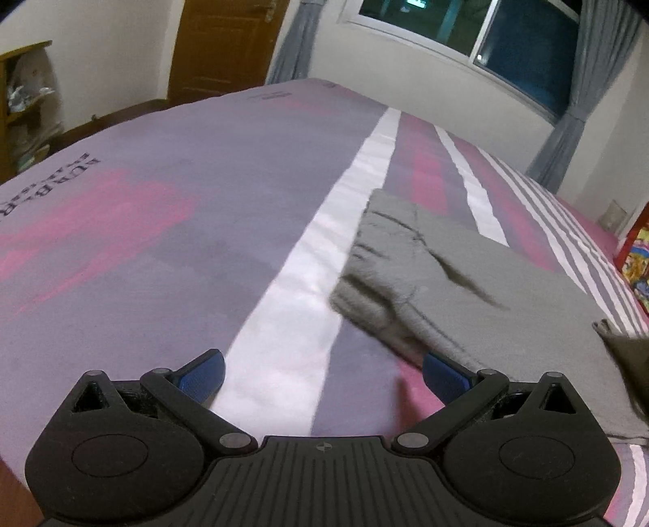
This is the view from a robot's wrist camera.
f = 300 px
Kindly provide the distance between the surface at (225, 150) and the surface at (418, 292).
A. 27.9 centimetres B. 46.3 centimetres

A

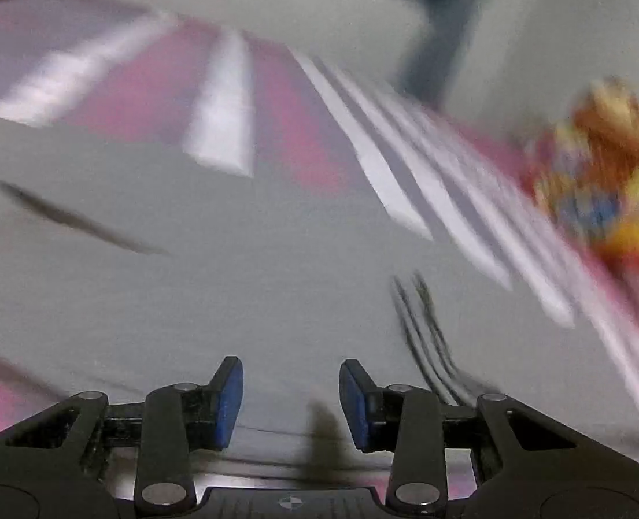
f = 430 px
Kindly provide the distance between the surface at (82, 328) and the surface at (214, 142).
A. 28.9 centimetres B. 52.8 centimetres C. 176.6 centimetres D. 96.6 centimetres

A

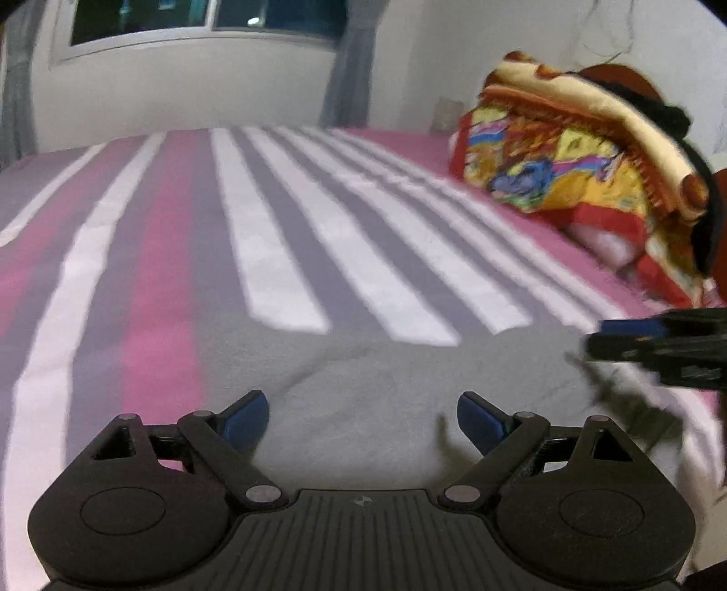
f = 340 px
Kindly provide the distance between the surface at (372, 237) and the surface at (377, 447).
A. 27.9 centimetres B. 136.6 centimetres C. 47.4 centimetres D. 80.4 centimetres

A

